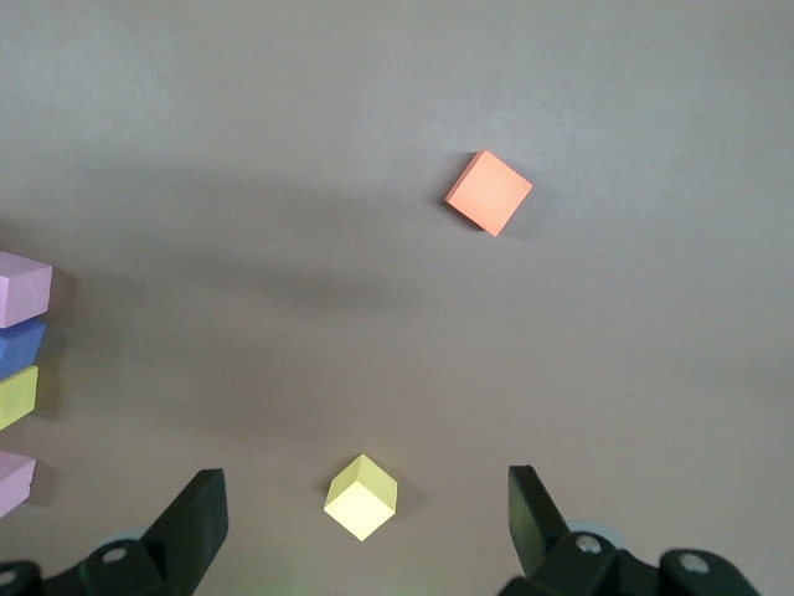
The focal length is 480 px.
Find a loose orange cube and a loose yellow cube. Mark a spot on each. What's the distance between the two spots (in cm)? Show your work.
Loose orange cube: at (490, 191), depth: about 47.1 cm
Loose yellow cube: at (361, 498), depth: about 56.5 cm
Offset in the image plane: about 36.6 cm
Depth offset = 56.5 - 47.1 = 9.4 cm
Straight-line distance = sqrt(offset in the image plane^2 + depth offset^2) = sqrt(36.6^2 + 9.4^2) = 37.8 cm
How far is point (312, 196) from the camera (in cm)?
53.6
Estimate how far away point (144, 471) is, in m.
0.635
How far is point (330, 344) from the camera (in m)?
0.580
